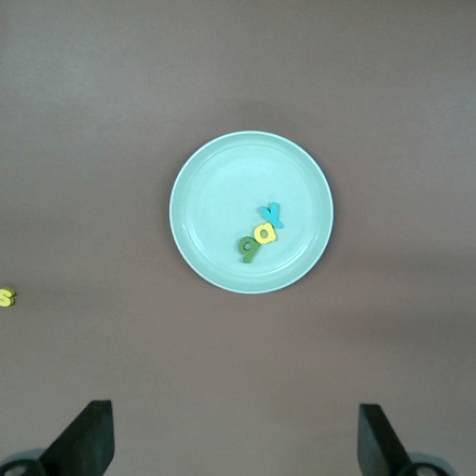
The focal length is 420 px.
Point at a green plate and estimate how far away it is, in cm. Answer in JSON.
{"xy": [198, 211], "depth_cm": 52.5}
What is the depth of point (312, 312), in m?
0.564
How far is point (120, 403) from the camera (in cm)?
60.6
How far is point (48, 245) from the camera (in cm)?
55.0
